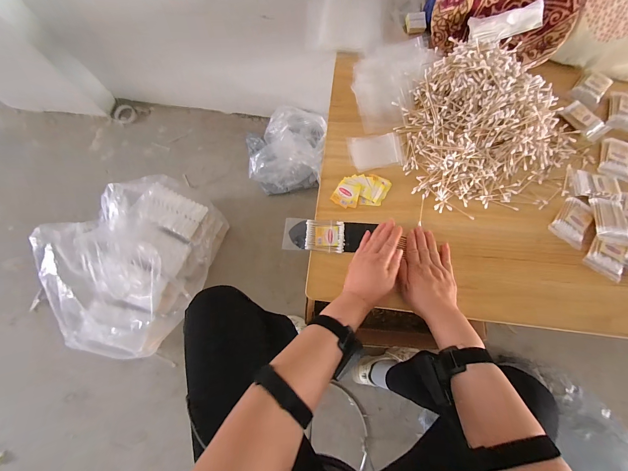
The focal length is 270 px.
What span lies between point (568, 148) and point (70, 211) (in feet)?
5.249

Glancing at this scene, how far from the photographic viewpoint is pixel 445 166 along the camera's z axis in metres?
0.520

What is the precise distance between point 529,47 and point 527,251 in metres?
0.452

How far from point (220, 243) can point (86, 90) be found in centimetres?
90.1

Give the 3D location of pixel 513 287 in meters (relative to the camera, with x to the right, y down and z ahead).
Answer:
(0.373, 0.098, 0.498)

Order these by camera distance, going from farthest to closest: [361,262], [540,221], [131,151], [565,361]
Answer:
[131,151], [565,361], [540,221], [361,262]

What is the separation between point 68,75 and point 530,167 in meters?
1.601

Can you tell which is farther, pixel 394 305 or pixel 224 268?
pixel 224 268

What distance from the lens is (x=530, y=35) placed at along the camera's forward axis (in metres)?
0.579

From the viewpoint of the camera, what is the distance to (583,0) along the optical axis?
53.7 cm

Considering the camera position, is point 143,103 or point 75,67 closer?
point 75,67

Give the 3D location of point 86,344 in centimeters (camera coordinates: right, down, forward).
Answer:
(-69.9, 33.4, 81.8)

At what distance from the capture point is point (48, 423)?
91.0 cm

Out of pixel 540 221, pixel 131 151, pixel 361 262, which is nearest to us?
pixel 361 262

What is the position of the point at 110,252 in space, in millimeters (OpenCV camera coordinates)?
(-600, 51, 786)

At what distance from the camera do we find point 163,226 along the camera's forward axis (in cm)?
86.3

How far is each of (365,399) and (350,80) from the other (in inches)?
37.34

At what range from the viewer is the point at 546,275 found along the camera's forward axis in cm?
50.2

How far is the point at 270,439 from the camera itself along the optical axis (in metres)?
0.264

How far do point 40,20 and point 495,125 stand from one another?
4.783 ft

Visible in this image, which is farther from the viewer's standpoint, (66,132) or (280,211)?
(66,132)

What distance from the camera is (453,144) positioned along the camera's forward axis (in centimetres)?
55.1

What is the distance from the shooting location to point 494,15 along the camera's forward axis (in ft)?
1.841
